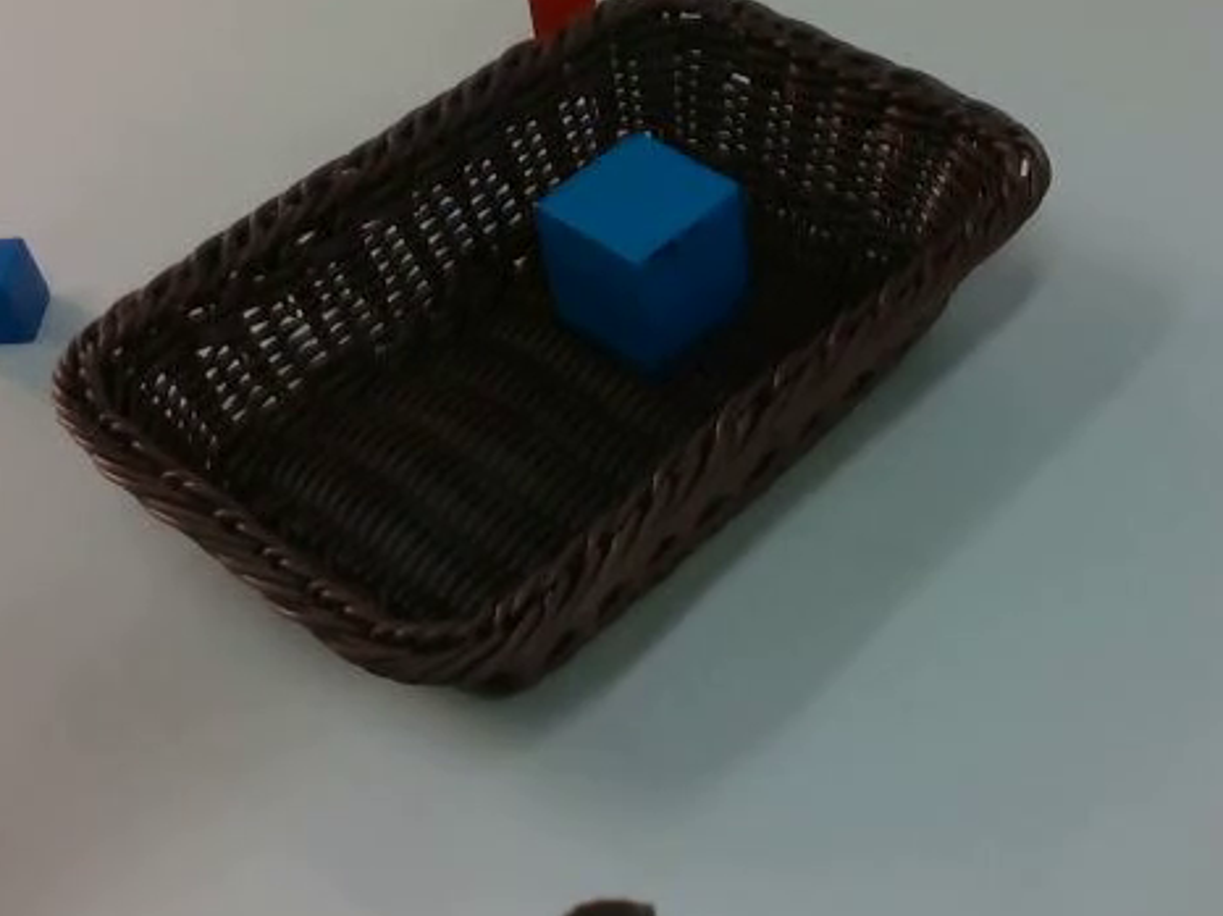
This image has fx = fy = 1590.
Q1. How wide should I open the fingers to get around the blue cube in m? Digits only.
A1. 0.078

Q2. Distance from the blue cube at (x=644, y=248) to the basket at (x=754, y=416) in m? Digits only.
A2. 0.081

